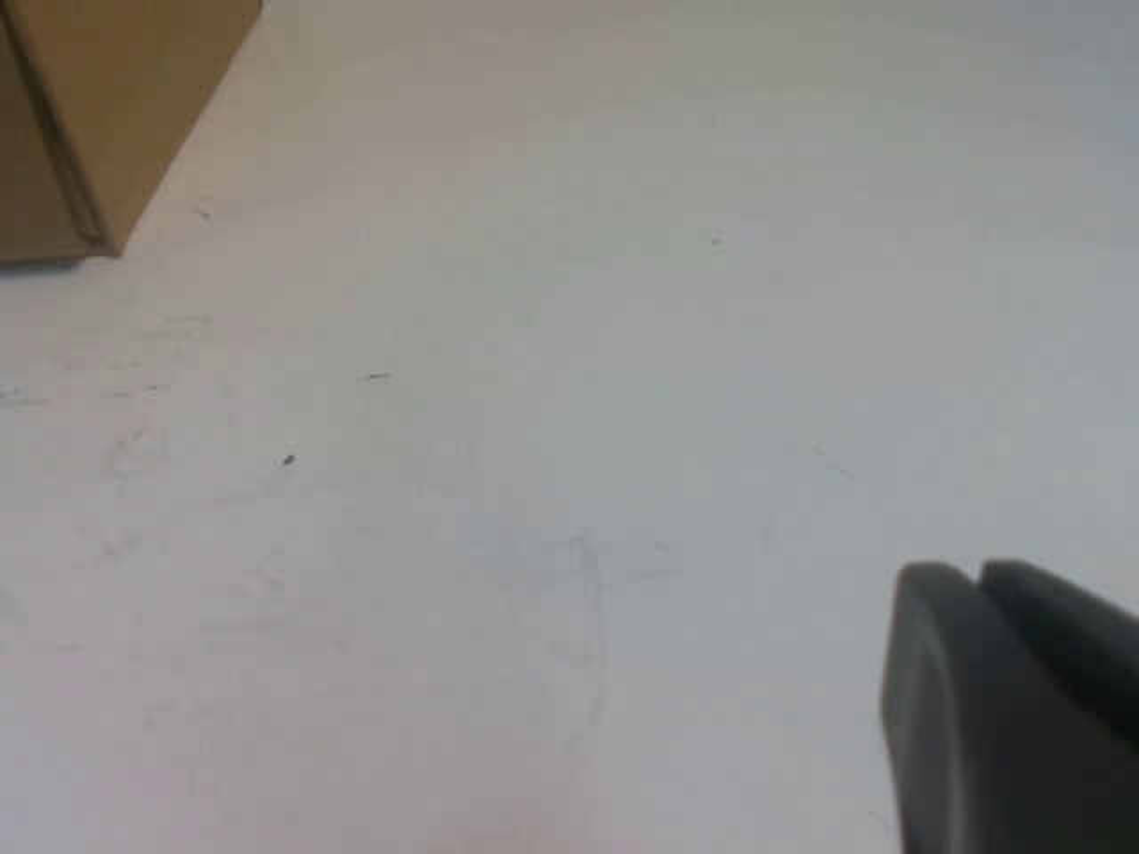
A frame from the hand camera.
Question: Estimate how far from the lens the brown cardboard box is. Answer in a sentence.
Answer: Its depth is about 17.7 in.

